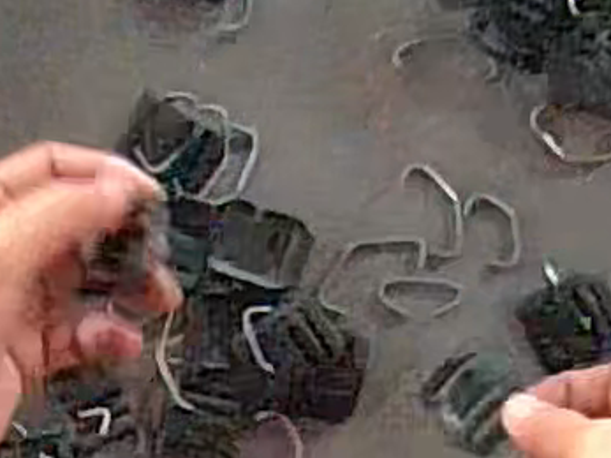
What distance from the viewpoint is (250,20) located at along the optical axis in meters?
0.46

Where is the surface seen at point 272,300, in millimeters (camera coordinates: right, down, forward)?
(-13, 27, 442)

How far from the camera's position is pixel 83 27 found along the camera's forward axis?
0.45m

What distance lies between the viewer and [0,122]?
0.44 meters

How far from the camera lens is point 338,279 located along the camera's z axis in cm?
44.8

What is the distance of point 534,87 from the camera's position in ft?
1.51

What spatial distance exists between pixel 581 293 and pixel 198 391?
0.486 ft

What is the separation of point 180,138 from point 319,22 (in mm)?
70

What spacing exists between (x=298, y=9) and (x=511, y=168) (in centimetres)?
10.0

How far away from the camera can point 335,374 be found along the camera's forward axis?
0.44 meters

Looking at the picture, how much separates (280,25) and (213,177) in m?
0.06

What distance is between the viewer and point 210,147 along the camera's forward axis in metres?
0.45

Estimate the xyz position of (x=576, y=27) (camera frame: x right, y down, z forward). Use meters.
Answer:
(0.101, -0.076, 0.462)

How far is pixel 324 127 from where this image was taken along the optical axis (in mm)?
455

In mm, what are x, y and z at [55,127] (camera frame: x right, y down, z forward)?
(-95, -38, 443)

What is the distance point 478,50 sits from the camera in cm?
46.0

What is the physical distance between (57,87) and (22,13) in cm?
3.1
